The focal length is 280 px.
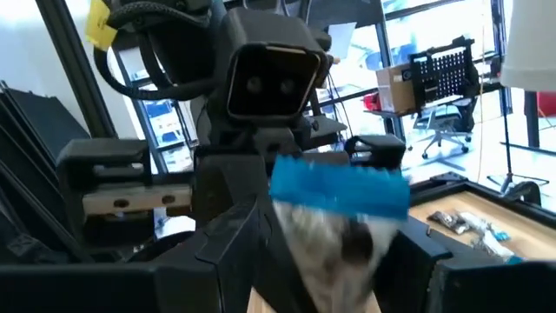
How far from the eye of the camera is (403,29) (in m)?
3.595

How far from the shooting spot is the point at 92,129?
550 millimetres

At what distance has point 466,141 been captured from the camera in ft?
11.198

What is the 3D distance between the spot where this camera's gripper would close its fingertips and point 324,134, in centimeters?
97.6

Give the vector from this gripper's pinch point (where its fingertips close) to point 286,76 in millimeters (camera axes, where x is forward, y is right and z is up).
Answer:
(34, -9, 59)

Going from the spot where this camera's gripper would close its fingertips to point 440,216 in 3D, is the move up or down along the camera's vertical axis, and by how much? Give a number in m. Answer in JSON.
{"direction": "down", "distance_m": 0.101}

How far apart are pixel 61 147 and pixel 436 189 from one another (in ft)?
10.122

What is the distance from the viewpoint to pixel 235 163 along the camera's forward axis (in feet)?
0.422

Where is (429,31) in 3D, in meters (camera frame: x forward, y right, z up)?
(3.548, 1.859, 1.585)

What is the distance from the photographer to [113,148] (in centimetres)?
12.2

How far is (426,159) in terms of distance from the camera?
3346 millimetres

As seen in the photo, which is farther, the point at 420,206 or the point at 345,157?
the point at 420,206

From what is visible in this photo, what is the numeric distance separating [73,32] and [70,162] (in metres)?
0.561

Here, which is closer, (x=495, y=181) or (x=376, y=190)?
(x=376, y=190)

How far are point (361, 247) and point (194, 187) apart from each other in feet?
0.287

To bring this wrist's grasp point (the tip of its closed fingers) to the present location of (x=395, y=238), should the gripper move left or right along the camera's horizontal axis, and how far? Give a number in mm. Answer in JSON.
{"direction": "right", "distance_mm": 18}

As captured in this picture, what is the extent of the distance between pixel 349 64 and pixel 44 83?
136.78 inches

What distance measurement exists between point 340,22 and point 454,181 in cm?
330.8

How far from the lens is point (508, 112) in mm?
3167

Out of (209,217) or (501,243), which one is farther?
(501,243)

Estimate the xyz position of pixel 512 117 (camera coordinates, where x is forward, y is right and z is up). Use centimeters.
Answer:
(312.8, 258.0, 43.4)

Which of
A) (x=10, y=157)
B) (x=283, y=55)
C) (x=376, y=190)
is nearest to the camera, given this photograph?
(x=376, y=190)

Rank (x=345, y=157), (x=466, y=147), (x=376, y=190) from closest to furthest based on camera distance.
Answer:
(x=376, y=190), (x=345, y=157), (x=466, y=147)

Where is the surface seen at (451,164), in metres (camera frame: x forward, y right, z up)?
(3.038, 1.824, -0.090)

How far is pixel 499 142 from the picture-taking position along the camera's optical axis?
3032 mm

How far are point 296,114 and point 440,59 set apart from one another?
2401 millimetres

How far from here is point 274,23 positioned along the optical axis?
0.144 m
